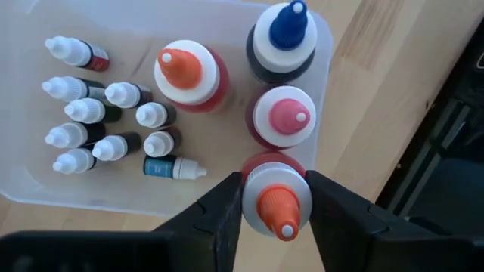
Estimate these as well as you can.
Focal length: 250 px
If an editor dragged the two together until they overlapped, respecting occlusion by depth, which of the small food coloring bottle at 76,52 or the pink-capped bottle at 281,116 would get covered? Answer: the small food coloring bottle
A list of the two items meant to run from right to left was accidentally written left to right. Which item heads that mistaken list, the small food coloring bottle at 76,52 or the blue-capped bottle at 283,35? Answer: the small food coloring bottle
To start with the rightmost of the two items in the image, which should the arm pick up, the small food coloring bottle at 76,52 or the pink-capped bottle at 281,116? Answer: the pink-capped bottle
